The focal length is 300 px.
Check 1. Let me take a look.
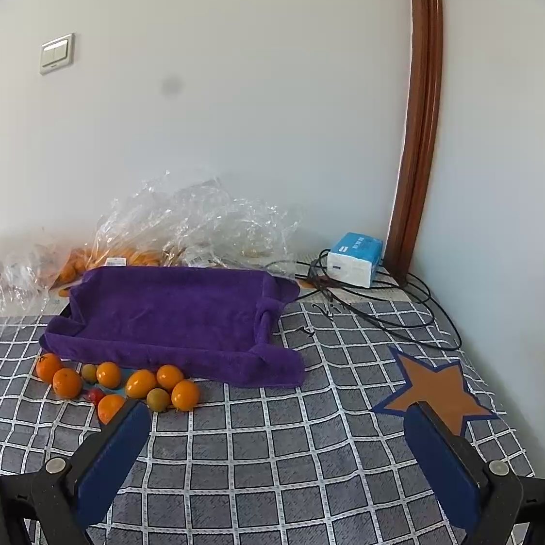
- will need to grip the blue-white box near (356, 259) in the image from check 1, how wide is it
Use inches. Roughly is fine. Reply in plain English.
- The width of the blue-white box near (356, 259) in the image from check 1 is 4 inches.
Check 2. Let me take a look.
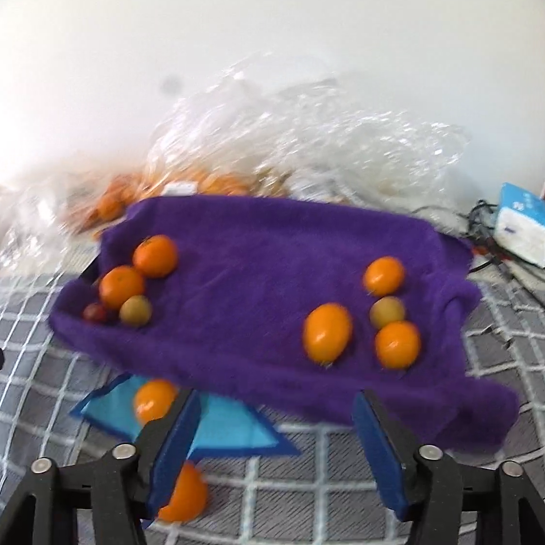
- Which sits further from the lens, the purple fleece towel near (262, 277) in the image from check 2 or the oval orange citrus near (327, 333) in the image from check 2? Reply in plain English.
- Out of the oval orange citrus near (327, 333) in the image from check 2 and the purple fleece towel near (262, 277) in the image from check 2, the one further from the camera is the purple fleece towel.
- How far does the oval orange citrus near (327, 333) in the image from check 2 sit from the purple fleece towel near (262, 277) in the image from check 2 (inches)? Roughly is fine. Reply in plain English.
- The actual distance between the purple fleece towel near (262, 277) in the image from check 2 and the oval orange citrus near (327, 333) in the image from check 2 is close to 4 inches.
